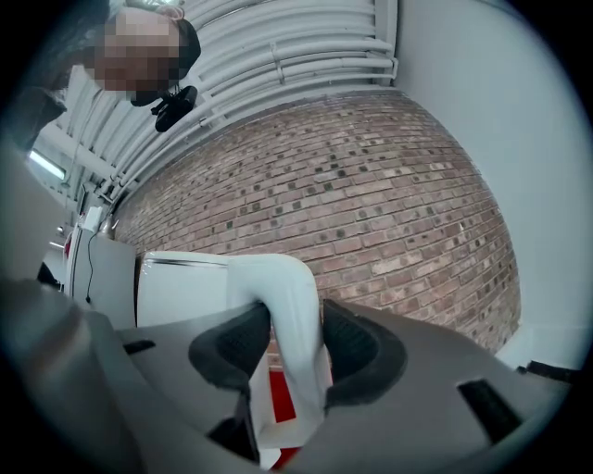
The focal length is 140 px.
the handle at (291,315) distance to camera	77 mm
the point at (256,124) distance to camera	939 mm
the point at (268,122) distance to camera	912 mm
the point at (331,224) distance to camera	584 mm
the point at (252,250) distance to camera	623 mm
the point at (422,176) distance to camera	553 mm
